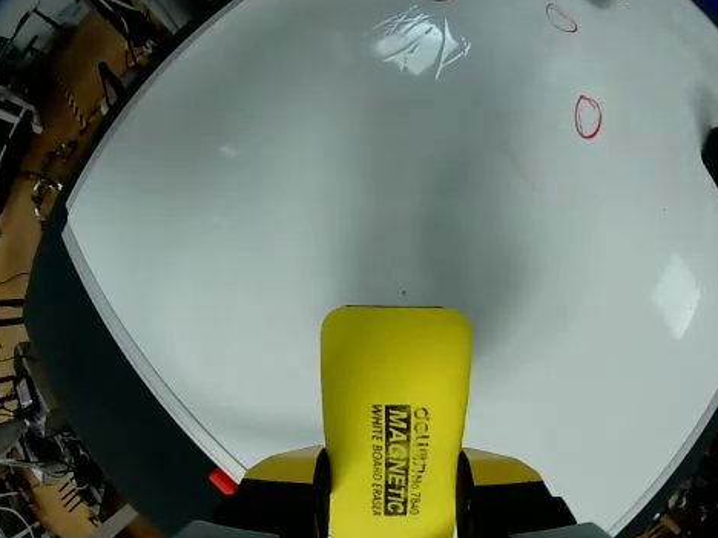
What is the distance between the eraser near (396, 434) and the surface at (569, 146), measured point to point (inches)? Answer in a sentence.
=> The direct distance between the eraser near (396, 434) and the surface at (569, 146) works out to 7.9 in.
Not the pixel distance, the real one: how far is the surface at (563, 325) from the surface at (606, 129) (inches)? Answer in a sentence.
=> The real-world distance between the surface at (563, 325) and the surface at (606, 129) is approximately 5.8 in.
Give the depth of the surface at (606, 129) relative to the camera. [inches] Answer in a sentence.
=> From the viewpoint of this photo, the surface at (606, 129) is 6.5 in away.
